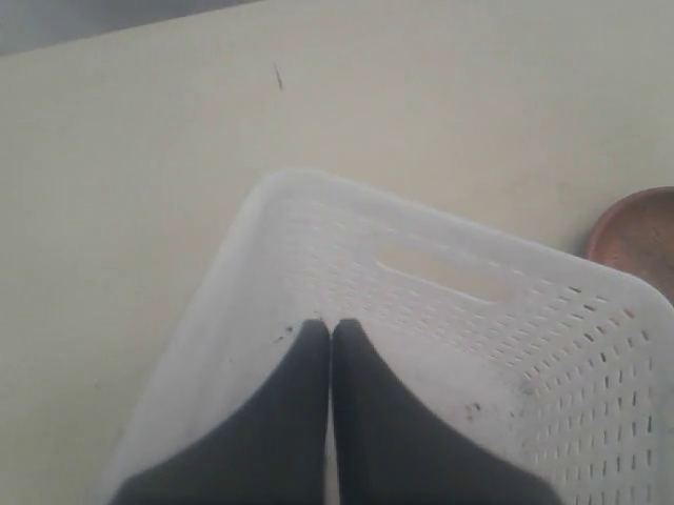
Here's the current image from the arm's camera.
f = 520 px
[INFO] depth at the surface at x=399, y=125: 316mm.
[INFO] the surface at x=395, y=56 camera range: 348mm.
[INFO] range to the surface at x=431, y=180: 297mm.
